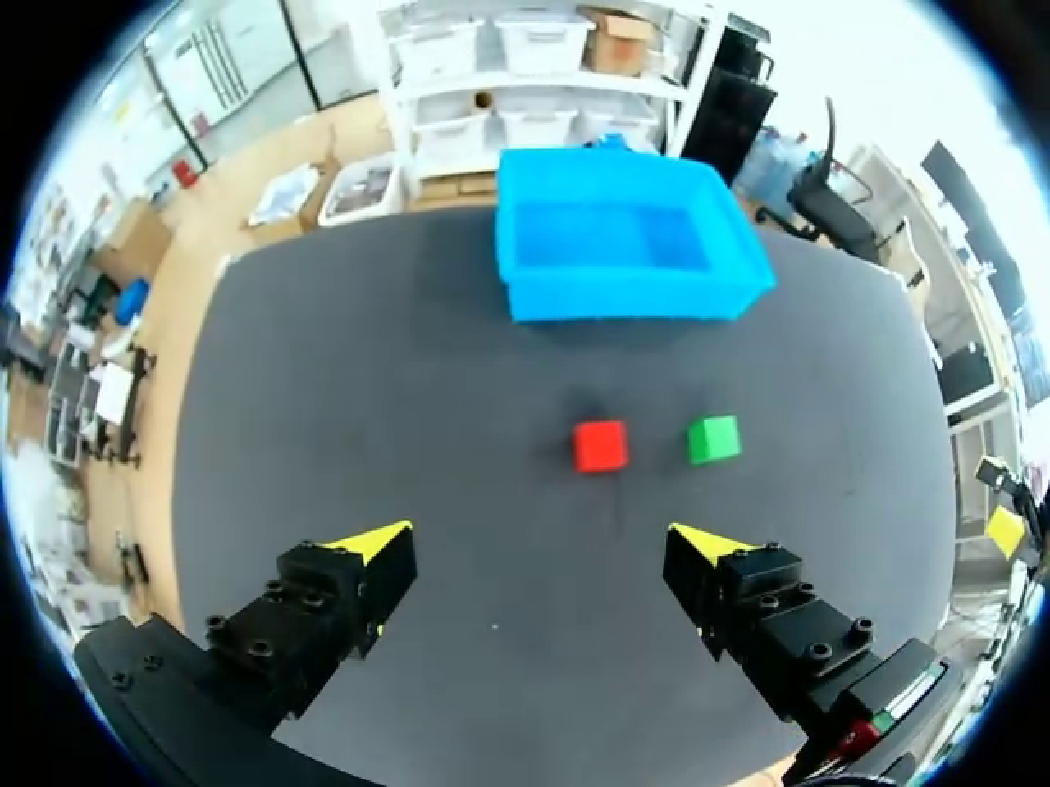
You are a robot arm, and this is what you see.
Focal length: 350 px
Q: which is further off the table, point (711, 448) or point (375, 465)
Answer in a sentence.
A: It's point (711, 448).
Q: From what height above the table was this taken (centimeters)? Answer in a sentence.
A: It's 25.6 centimetres up.
